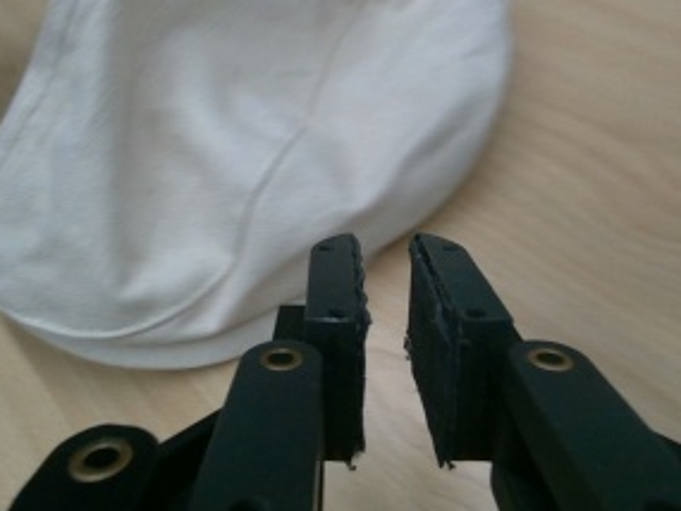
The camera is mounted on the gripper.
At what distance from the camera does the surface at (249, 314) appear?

6 inches

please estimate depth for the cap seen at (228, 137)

7 inches

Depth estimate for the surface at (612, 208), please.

7 inches

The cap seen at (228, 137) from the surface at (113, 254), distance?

2 inches

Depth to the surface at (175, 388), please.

7 inches

